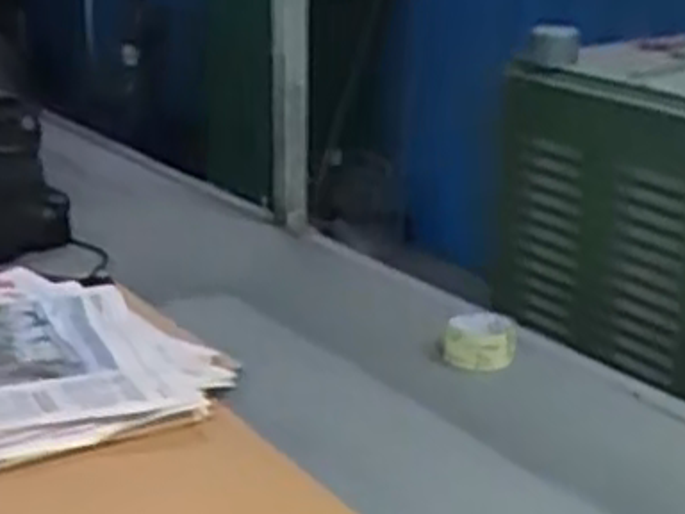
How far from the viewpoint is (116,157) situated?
7.015 feet

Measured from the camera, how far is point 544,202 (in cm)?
161.5

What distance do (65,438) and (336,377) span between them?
1.071 feet

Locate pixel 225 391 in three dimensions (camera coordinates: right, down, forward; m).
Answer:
(-0.122, 0.140, 1.216)

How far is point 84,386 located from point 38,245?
1.783 feet

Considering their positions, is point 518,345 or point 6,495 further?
point 518,345

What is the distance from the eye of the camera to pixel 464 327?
4.614 feet

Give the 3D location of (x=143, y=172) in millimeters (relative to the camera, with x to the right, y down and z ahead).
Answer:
(-345, -147, 2017)

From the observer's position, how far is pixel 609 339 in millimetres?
1499

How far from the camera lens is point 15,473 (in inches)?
41.26

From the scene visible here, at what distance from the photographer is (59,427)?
110.7 cm

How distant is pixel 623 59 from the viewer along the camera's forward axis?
1.734 m

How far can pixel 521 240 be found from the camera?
1628mm

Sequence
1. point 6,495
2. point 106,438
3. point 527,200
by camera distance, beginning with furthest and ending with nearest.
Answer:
1. point 527,200
2. point 106,438
3. point 6,495

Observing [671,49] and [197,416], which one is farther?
[671,49]

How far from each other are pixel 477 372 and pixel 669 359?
25.6 cm

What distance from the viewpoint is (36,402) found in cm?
115.1

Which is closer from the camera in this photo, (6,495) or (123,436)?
(6,495)

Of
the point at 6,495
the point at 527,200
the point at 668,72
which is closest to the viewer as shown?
the point at 6,495

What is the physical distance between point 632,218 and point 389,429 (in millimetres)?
453

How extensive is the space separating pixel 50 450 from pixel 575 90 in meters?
0.807

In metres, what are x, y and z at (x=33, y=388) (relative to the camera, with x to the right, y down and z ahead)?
(-0.320, 0.135, 1.205)

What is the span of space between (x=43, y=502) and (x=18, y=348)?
14.16 inches
